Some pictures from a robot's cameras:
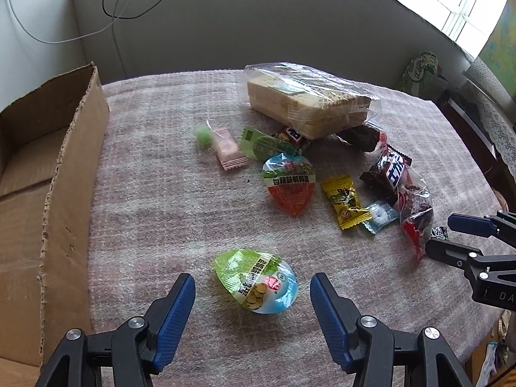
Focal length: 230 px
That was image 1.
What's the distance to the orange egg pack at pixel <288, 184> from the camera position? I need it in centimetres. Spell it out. sixteen centimetres
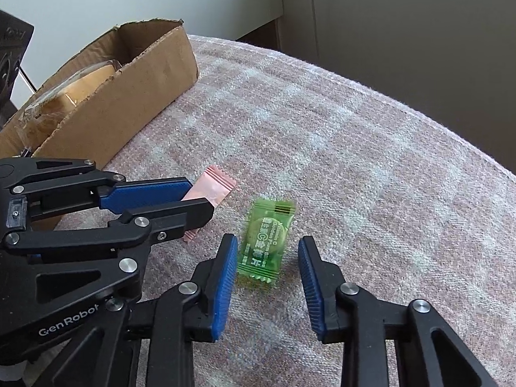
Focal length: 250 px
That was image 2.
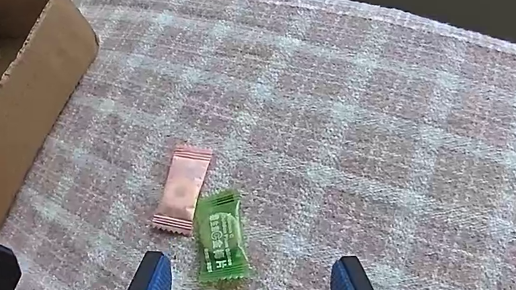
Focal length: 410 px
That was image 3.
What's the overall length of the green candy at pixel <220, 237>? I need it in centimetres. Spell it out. five centimetres
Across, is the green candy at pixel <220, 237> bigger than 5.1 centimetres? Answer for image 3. no
